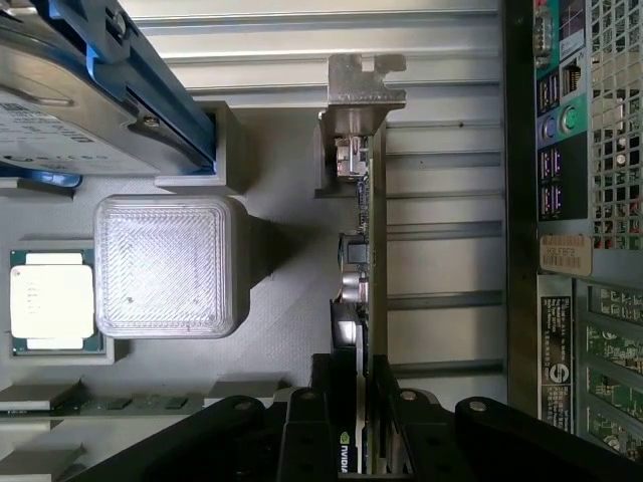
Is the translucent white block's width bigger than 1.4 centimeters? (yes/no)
yes

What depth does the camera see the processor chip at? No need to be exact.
20 centimeters

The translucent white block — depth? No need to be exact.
8 centimeters

